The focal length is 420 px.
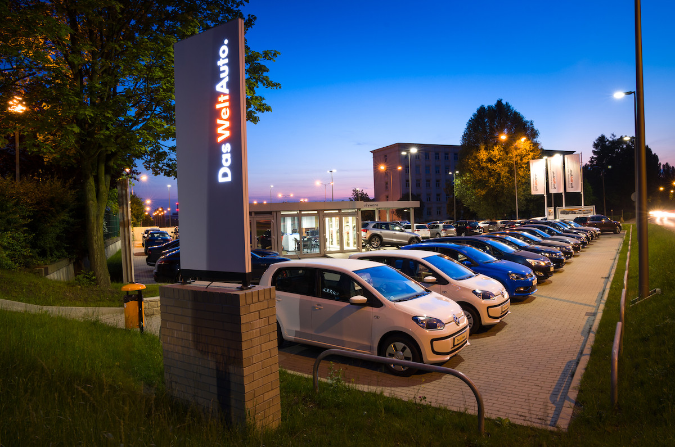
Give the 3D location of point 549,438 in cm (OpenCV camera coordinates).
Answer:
(212, 214, 423)

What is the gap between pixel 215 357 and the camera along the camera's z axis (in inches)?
156

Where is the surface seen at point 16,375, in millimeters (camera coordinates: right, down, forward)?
(-3194, 1512, 4227)

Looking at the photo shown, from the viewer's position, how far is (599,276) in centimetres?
1519

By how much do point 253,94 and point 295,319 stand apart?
30.4 feet

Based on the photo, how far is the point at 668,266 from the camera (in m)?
12.2

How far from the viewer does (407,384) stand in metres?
6.04

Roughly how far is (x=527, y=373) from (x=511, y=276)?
5.15 m

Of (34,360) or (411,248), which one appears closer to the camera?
(34,360)

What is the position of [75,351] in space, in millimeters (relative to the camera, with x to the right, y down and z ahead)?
(-3394, 1655, 5504)

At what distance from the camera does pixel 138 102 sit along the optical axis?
13172 mm

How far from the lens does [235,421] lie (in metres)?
3.85

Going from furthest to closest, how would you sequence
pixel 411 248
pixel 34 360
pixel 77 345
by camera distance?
pixel 411 248, pixel 77 345, pixel 34 360

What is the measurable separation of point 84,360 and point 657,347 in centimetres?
780

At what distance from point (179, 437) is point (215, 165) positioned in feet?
8.13

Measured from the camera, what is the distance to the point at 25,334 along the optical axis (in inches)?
226

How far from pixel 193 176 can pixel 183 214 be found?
44 cm

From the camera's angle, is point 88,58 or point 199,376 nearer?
point 199,376

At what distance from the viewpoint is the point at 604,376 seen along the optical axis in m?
5.54

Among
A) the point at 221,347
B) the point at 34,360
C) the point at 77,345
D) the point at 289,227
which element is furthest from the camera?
the point at 289,227

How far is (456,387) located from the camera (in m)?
5.89

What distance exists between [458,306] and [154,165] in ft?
40.4

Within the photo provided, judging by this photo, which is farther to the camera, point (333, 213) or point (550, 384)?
point (333, 213)
